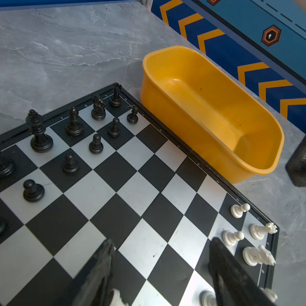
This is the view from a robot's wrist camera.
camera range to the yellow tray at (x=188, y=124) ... 240 mm.
